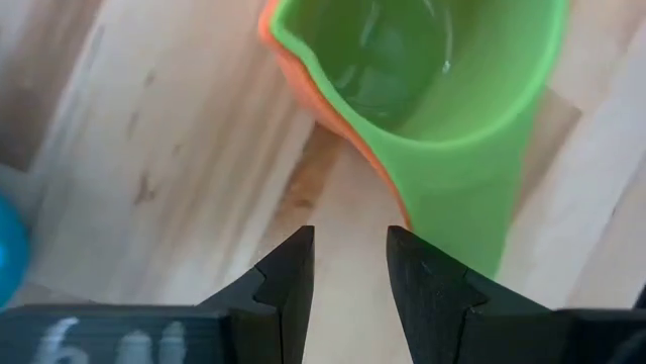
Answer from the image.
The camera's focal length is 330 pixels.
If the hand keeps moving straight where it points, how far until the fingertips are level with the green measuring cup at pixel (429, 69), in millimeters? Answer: 56 mm
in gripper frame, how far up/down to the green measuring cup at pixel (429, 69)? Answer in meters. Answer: up by 0.054 m
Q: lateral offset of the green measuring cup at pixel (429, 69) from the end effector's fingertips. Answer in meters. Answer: right by 0.036 m
